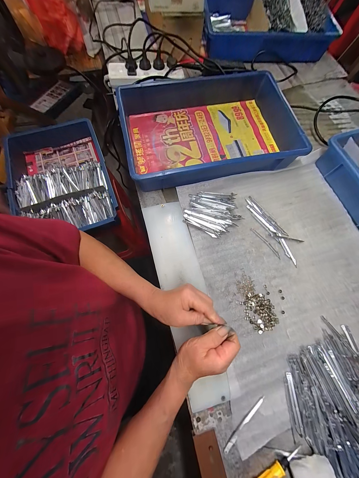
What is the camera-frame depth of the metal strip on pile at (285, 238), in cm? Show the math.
Edge pixels: (269, 236), (303, 240)
Actual size across the view ~ 8.2 cm
Size in the image = sqrt((303 - 269)**2 + (240 - 236)**2) = 34 px
Focal length ~ 170 px
Distance = focal length * actual size / size in the image = 170 * 8.2 / 34 = 41.0 cm
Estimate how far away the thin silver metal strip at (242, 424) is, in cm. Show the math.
Edge pixels: (262, 396), (223, 452)
Actual size across the view ~ 12.1 cm
Size in the image = sqrt((262 - 223)**2 + (452 - 396)**2) = 68 px
Distance = focal length * actual size / size in the image = 170 * 12.1 / 68 = 30.2 cm
